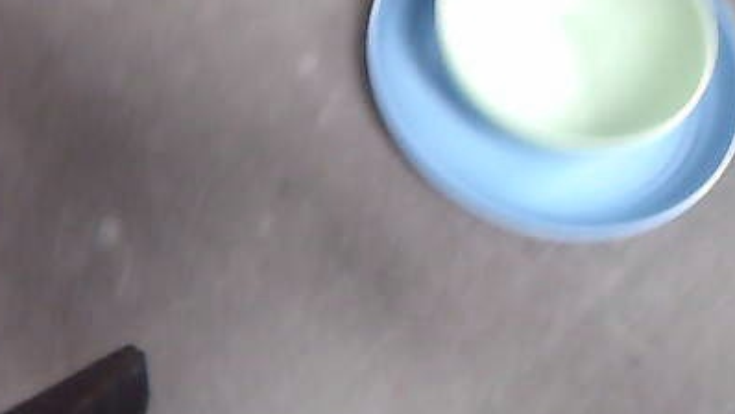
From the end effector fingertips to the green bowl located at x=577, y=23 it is 14.3 inches.
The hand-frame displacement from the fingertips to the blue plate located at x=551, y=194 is 1.8 inches to the right, 3.7 inches down and 11.4 inches forward.
